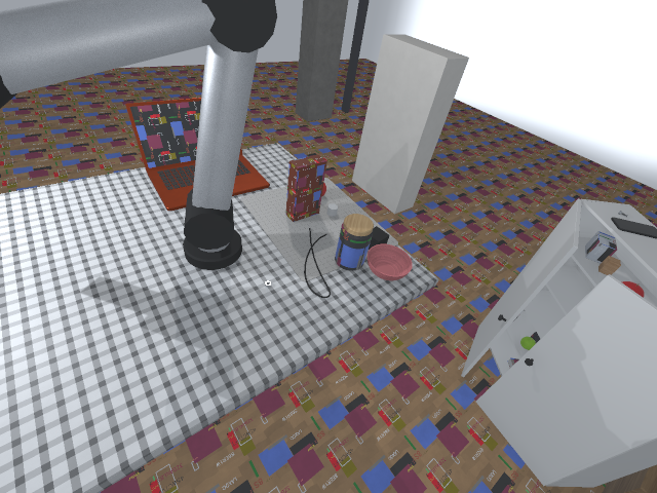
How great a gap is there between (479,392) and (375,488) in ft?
2.228

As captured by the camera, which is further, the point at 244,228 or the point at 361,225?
the point at 244,228

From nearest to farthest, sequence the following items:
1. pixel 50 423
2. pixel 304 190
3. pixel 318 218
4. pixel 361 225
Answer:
1. pixel 50 423
2. pixel 361 225
3. pixel 304 190
4. pixel 318 218

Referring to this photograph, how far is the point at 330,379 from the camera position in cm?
152.4

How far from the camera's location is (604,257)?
1266mm

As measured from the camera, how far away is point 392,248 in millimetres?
877

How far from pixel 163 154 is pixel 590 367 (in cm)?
151.7

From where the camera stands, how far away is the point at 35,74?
400mm

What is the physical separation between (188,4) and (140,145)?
66.6cm

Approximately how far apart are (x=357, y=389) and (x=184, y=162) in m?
1.188

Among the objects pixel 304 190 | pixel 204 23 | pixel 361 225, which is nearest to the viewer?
pixel 204 23

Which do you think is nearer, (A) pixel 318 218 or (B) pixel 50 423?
(B) pixel 50 423

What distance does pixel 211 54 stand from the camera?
0.523 meters

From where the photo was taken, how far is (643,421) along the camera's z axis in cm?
96.4

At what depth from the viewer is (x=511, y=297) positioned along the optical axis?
1477 millimetres

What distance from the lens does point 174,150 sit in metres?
1.050

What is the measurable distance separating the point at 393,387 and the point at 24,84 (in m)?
1.574

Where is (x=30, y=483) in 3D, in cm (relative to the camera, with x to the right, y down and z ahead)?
(-41.5, 32.9, 45.8)

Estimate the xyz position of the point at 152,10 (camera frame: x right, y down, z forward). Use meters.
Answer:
(-0.228, -0.306, 0.428)

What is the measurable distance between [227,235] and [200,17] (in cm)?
40.7

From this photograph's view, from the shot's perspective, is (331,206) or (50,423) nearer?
(50,423)

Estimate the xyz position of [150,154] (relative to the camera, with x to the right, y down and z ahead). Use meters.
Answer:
(-0.548, -0.283, 1.015)

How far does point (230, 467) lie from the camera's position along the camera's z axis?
1.222 metres
